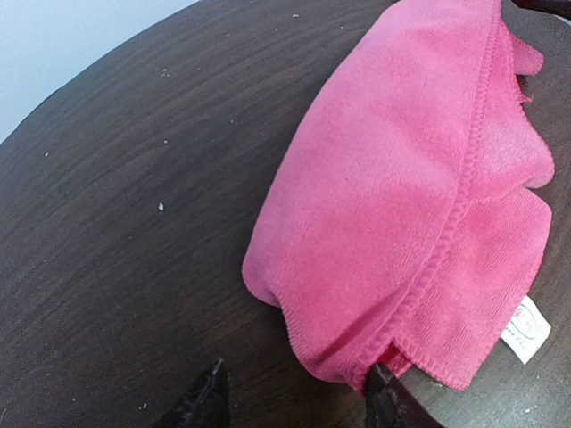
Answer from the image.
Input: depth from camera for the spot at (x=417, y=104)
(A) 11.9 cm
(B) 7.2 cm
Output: (A)
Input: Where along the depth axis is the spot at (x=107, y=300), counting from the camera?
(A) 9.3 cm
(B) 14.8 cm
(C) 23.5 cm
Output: (B)
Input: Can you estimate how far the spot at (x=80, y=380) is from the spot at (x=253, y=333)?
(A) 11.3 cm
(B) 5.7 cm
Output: (A)
